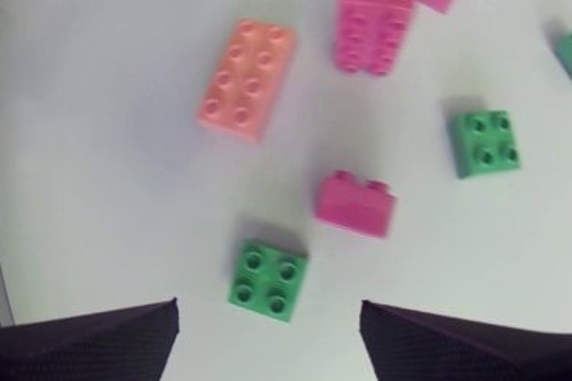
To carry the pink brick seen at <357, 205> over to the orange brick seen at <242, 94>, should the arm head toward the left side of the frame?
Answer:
yes
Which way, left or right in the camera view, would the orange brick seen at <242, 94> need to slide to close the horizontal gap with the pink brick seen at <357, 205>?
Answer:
right
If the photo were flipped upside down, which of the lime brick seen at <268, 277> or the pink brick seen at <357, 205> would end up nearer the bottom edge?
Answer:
the pink brick
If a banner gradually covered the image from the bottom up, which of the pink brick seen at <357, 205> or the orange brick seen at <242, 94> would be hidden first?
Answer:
the pink brick
